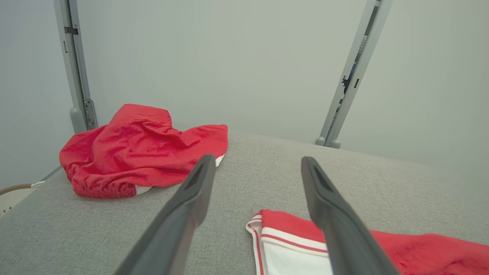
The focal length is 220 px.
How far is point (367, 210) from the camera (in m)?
0.340
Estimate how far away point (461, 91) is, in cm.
78.6
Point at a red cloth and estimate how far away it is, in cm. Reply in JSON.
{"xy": [131, 153], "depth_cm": 30.8}
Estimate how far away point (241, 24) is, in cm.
73.0
